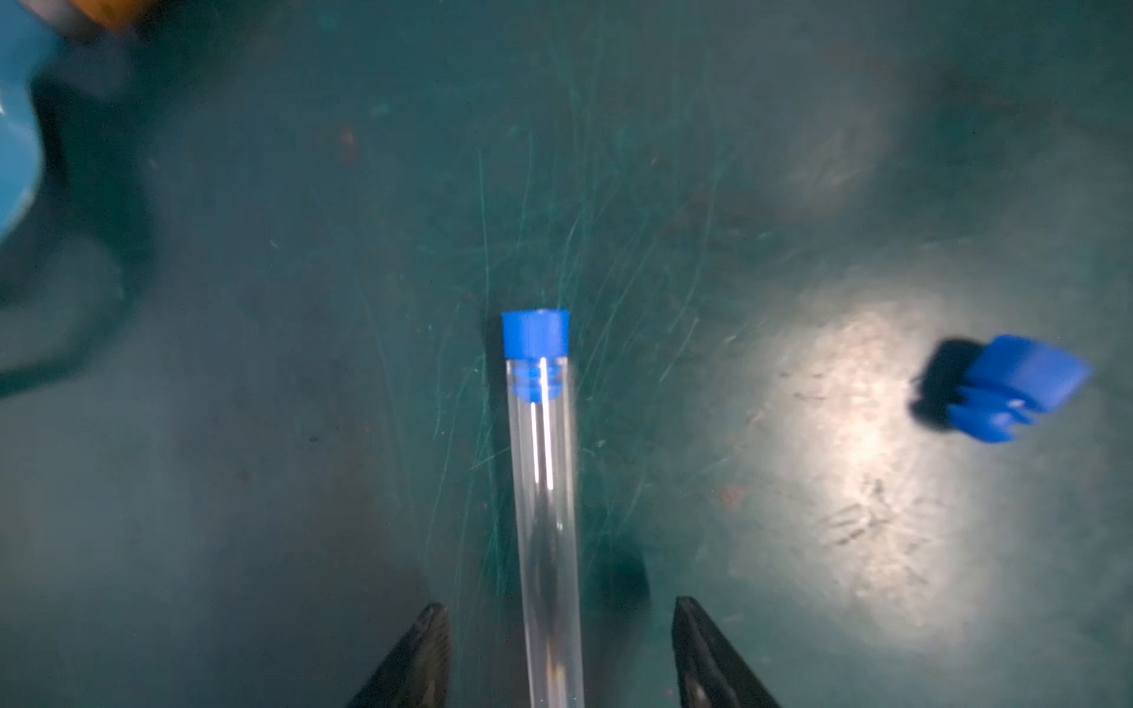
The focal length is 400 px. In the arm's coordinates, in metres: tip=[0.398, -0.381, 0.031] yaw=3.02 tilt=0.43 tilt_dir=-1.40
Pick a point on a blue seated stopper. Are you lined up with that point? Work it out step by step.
Blue seated stopper: pixel (536, 334)
Where the gripper would land: (562, 595)
Error right in the picture ≈ -0.006 m
Error up in the picture ≈ 0.062 m
Picture right, in the arm's axes = (cos(yaw), sin(yaw)) = (cos(3.02), sin(3.02)) = (-0.993, 0.121)
Picture up, in the arm's axes = (-sin(yaw), cos(yaw)) = (-0.121, -0.993)
Move = error right × picture right + error up × picture up = -0.006 × (-0.993, 0.121) + 0.062 × (-0.121, -0.993) = (-0.002, -0.062) m
Target = tip + move = (0.398, -0.381) + (-0.002, -0.062) = (0.396, -0.443) m
Distance to move = √((-0.002)² + (-0.062)²) = 0.062 m
Lined up (within 0.02 m)? 0.062 ≥ 0.02, so no
